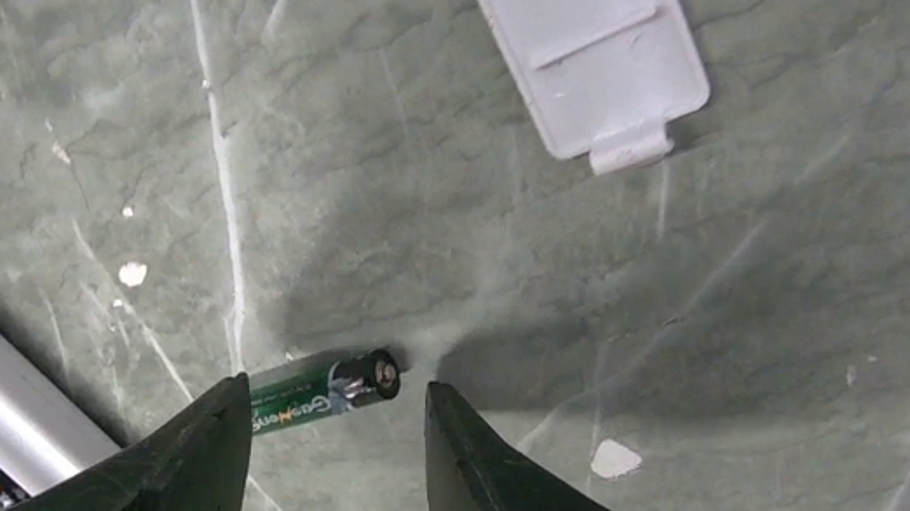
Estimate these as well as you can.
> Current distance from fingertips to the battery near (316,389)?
About 0.005 metres
